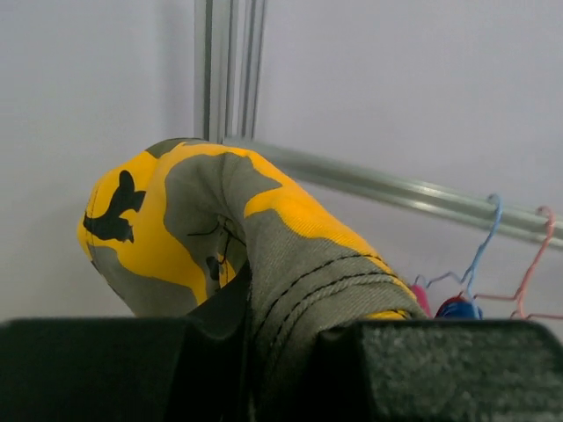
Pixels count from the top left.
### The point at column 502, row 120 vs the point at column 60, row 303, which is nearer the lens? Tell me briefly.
The point at column 60, row 303, I think.

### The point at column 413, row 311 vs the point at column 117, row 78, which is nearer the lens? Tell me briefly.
The point at column 413, row 311, I think.

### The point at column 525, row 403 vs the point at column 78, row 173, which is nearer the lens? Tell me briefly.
The point at column 525, row 403, I think.

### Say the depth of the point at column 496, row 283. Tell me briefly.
Somewhere near 73.1 cm.

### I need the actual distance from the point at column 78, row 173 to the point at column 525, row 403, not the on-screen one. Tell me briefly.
I get 42.2 cm.

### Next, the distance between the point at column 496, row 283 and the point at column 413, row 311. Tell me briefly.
Estimated: 79.7 cm.

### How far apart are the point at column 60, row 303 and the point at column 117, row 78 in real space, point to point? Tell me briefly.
Roughly 26.6 cm.

